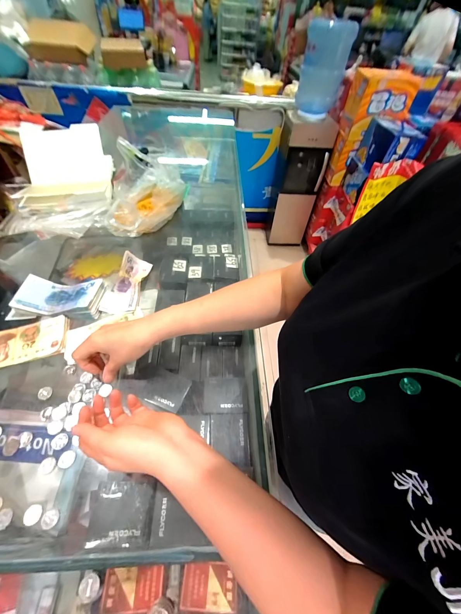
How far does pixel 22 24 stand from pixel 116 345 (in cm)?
266.8

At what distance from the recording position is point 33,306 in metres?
0.43

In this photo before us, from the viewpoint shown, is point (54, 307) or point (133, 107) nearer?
point (54, 307)

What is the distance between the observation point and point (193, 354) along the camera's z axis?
1.667ft

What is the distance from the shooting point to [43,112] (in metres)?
1.72

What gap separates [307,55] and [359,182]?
67.6 centimetres

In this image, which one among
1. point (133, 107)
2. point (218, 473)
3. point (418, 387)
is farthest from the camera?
point (133, 107)

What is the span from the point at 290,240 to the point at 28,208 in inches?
71.40

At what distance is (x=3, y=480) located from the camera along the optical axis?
1.322 feet

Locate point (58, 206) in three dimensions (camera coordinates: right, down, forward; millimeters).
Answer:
(-433, -253, 609)

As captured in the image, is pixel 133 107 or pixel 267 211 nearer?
pixel 133 107

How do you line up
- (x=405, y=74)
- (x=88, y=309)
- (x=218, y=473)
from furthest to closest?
(x=405, y=74), (x=88, y=309), (x=218, y=473)

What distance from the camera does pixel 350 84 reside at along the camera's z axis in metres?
1.36

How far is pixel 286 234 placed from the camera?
201.3 centimetres

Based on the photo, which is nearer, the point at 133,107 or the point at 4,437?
the point at 4,437

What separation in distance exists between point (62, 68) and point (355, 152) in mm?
2048

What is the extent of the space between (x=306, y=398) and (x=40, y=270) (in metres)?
1.60

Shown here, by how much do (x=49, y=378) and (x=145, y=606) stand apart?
438 millimetres

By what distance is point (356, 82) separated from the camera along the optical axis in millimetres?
1252

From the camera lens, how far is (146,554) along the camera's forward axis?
0.864 feet

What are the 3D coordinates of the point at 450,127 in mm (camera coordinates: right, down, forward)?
(1023, -836, 1127)

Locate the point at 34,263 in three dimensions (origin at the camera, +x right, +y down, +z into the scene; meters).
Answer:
(-1.061, -0.234, 1.311)

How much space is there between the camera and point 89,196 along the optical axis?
24.28 inches
